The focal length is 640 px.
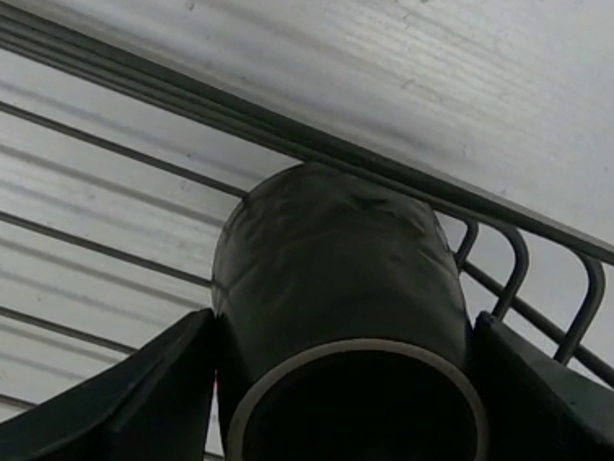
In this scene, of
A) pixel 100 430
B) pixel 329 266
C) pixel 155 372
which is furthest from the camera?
pixel 329 266

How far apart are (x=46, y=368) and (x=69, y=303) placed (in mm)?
27

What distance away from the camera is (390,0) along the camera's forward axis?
187mm

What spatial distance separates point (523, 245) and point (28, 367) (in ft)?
0.570

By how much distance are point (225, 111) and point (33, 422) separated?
12.6 centimetres

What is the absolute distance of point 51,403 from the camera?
0.094 metres

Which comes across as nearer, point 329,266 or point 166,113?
point 329,266

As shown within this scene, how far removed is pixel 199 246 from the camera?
211 millimetres

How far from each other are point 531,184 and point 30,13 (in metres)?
0.161

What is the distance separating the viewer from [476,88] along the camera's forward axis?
196mm

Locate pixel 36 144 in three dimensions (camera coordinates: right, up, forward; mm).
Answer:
(-82, 26, 199)

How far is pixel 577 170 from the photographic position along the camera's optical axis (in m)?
0.206

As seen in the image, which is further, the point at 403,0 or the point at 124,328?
the point at 124,328

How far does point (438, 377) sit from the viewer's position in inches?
4.56

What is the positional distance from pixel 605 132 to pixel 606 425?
147 millimetres

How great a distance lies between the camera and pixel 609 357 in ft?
0.755

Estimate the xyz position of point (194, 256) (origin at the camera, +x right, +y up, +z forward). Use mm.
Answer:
(-36, -8, 212)

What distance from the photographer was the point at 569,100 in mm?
198

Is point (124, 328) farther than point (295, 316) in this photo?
Yes

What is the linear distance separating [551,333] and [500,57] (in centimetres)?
9.8

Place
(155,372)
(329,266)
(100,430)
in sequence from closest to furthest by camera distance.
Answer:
(100,430)
(155,372)
(329,266)

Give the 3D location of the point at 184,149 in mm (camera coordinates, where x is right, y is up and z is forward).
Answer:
(-37, 25, 201)

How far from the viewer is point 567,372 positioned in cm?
10.3
